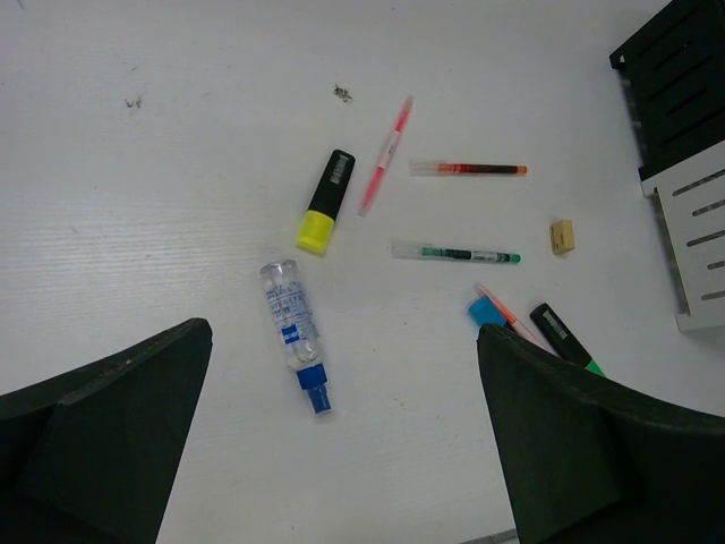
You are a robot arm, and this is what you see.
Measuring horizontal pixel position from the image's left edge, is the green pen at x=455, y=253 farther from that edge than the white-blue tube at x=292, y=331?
yes
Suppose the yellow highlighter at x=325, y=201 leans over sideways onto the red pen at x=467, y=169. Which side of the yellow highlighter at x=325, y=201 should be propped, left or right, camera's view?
right
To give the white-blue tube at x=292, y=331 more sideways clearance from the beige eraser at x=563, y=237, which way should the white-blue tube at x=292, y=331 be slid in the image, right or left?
left
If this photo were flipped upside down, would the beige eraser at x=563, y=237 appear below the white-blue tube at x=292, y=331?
yes
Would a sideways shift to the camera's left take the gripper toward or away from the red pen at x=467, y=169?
away from
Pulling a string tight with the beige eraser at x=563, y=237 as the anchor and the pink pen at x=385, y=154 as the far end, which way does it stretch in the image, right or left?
left
